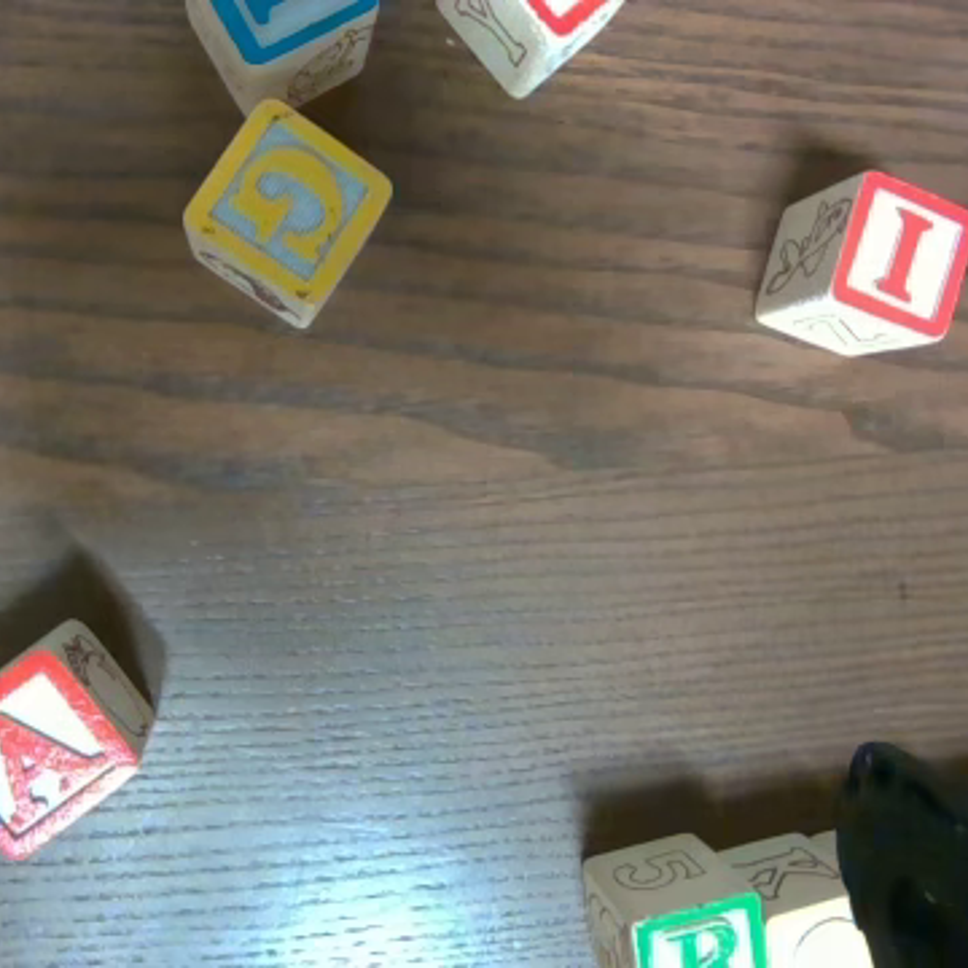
(1) Reading across the image the way English is read, which one comes later, the block at (289, 203) or the cube at (57, 721)?
Solution: The block.
(2) A scan reads the image's pixels row by row starting from the bottom. Which does it reach first, the cube at (57, 721) or the block at (289, 203)?
Solution: The cube.
(3) If the picture were rotated 90 degrees clockwise, would the block at (289, 203) appear below or above the cube at (57, 721)?
Solution: Below.
